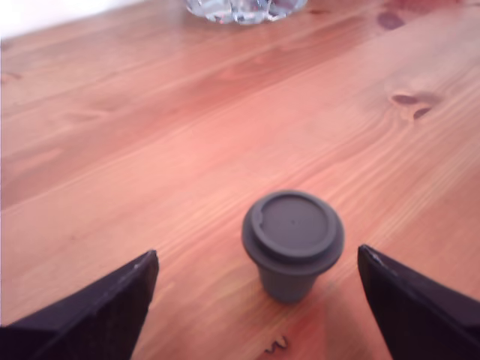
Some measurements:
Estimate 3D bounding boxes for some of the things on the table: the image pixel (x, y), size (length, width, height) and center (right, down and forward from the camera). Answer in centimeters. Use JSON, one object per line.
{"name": "dark gray rubber stopper", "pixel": [292, 237], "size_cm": [3.2, 3.2, 4.2], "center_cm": [1.9, 3.1, 13.0]}

